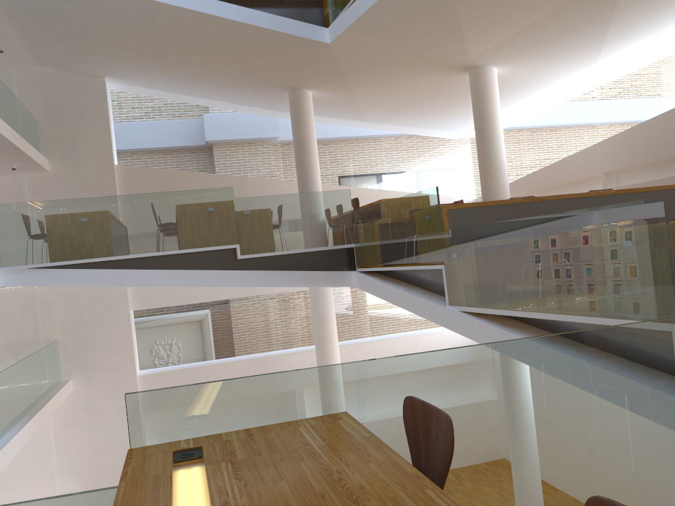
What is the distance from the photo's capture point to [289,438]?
6.78ft

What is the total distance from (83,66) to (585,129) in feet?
29.3

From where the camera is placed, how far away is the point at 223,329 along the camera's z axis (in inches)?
516

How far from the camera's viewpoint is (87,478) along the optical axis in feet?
39.6

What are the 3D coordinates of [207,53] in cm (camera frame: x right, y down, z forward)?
(-202, -313, 1006)

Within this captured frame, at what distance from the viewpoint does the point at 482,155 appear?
9.86 m

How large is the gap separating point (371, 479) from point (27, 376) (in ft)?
29.7

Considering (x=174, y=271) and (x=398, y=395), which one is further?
(x=174, y=271)

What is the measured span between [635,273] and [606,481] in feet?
6.30

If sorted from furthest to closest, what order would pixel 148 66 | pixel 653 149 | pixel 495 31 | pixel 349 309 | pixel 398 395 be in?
1. pixel 349 309
2. pixel 148 66
3. pixel 653 149
4. pixel 495 31
5. pixel 398 395

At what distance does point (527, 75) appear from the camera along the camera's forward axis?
10209 mm

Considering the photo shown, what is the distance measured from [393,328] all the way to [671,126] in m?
7.16

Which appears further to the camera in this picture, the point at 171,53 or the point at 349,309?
the point at 349,309

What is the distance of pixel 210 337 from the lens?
13.0 metres

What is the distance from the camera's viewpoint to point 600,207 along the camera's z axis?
432 centimetres

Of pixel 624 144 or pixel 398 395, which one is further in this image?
pixel 624 144

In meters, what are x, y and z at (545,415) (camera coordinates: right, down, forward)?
(0.82, 0.64, 2.51)

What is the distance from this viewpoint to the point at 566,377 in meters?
2.53

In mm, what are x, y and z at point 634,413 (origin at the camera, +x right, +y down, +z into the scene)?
(1202, 651, 2574)

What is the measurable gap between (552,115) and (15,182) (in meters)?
9.90

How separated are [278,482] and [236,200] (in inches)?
280

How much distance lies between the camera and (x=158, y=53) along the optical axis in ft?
34.3

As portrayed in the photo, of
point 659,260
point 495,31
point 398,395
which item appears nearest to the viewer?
point 398,395
